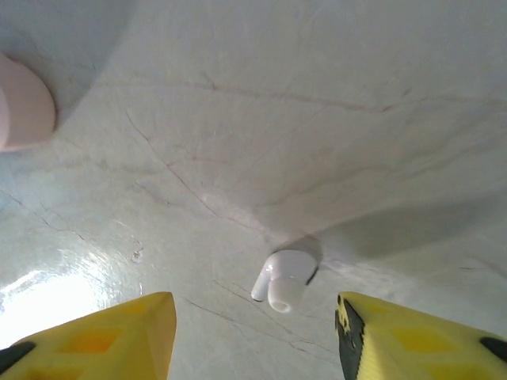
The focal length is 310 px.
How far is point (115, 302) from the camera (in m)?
0.172
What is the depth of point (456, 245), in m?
0.097
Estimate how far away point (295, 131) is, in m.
0.108
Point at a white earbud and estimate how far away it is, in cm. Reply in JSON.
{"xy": [283, 283], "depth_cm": 11.0}
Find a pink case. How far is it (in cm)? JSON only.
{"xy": [22, 102], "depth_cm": 13.4}
